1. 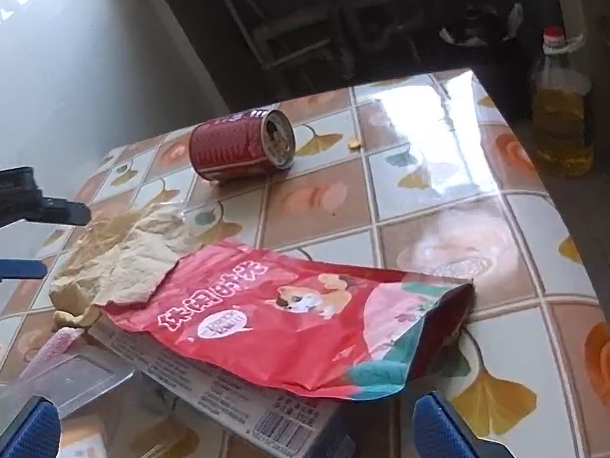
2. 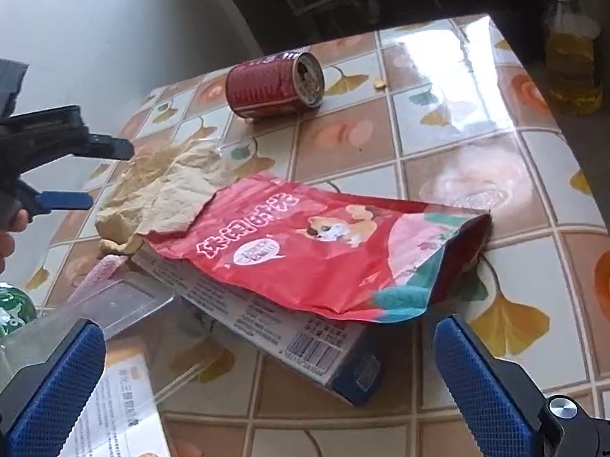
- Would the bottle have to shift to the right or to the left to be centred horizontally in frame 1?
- Left.
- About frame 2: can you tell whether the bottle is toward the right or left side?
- Right.
